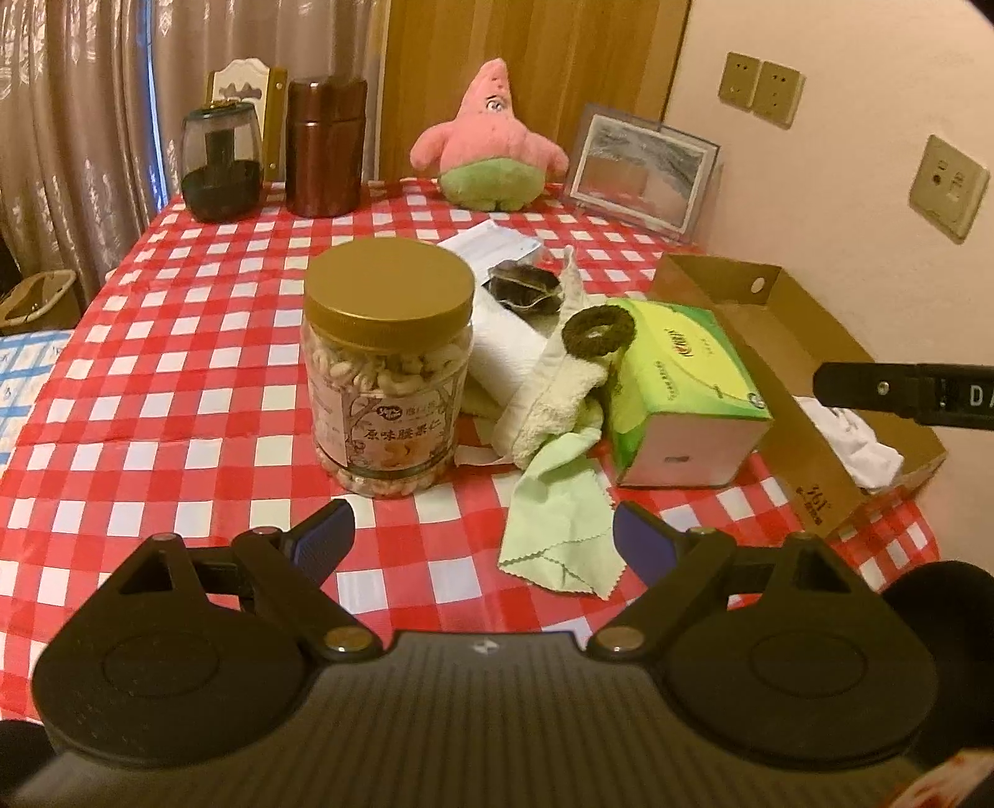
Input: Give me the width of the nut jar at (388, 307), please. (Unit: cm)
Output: 8.9 cm
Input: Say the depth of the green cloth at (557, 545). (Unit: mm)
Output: 269 mm
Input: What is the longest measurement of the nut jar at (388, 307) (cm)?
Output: 16.2 cm
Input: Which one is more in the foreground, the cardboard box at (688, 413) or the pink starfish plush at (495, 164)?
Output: the cardboard box
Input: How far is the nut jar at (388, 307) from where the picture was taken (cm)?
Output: 21.8 cm
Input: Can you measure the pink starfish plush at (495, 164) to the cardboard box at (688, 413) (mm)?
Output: 465 mm
